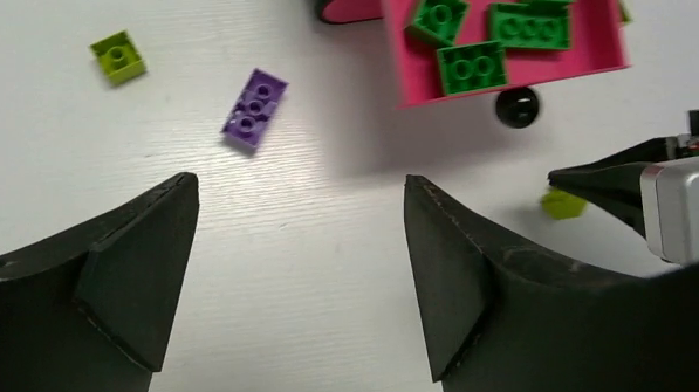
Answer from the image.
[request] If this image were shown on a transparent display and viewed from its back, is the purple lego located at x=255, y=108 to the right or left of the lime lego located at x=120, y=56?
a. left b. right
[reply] a.
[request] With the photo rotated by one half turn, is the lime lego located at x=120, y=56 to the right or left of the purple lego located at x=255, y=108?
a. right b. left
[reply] a.
